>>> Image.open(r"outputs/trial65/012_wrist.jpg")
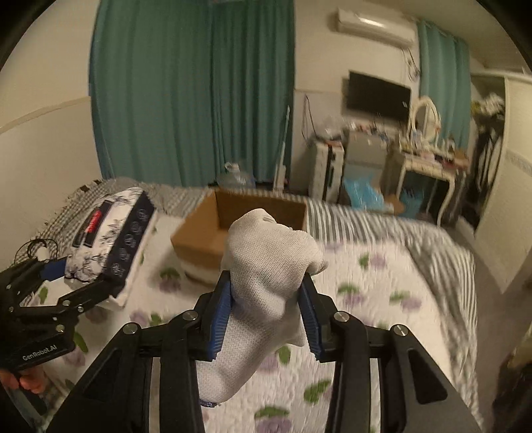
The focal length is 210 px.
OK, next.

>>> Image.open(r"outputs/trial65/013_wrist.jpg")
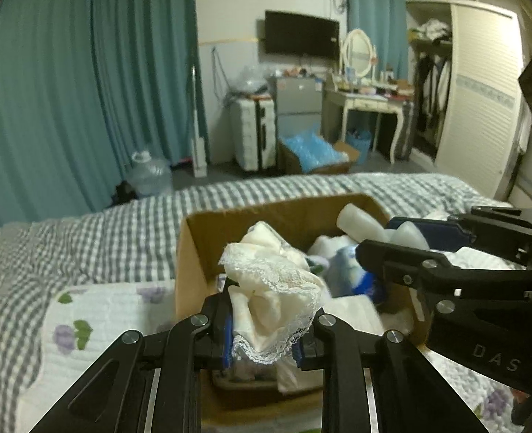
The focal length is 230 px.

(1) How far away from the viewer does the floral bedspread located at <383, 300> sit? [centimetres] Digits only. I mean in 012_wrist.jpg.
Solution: 32.4
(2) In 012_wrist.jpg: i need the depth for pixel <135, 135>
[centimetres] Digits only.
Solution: 107.7
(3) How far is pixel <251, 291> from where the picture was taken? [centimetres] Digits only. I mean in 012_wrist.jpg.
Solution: 10.3
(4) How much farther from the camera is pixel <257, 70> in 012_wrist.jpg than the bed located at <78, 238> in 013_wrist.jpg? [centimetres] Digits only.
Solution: 143.9
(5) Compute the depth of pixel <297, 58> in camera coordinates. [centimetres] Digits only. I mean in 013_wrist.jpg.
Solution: 166.5
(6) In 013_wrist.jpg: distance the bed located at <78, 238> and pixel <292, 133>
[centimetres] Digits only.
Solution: 166.2
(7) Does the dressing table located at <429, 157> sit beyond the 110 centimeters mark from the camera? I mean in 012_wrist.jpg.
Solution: Yes.
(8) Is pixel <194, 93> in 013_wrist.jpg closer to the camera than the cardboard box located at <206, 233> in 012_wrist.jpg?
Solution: No.
